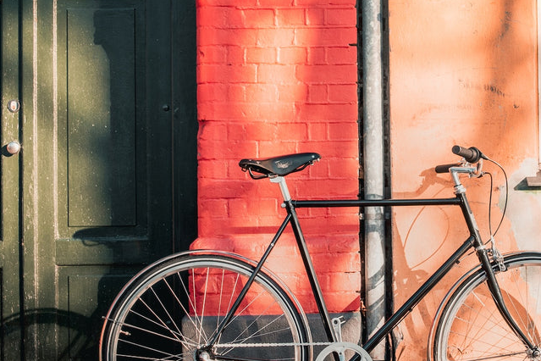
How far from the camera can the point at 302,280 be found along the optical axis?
3.78m

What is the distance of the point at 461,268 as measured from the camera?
378cm

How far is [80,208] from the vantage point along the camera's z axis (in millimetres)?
4246

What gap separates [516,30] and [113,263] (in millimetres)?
2386

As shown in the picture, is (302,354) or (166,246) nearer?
(302,354)

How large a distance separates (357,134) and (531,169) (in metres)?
0.87

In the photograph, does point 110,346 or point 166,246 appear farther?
point 166,246

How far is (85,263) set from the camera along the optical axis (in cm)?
423

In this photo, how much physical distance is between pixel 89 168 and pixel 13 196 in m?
0.42

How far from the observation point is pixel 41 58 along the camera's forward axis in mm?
4254

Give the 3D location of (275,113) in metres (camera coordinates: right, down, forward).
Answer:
(0.03, -0.32, 3.79)

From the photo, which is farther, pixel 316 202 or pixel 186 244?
pixel 186 244

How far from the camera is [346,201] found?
343 cm

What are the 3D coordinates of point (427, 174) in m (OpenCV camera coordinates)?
(0.77, -0.03, 3.76)

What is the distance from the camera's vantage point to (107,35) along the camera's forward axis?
422 cm

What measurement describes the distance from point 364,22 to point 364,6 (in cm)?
8

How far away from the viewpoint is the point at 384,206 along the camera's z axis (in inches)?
143

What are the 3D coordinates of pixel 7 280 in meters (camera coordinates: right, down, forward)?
(-1.36, 0.52, 4.29)

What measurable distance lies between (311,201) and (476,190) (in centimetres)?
87

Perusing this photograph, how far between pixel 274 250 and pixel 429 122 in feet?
3.20

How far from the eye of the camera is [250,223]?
12.5ft
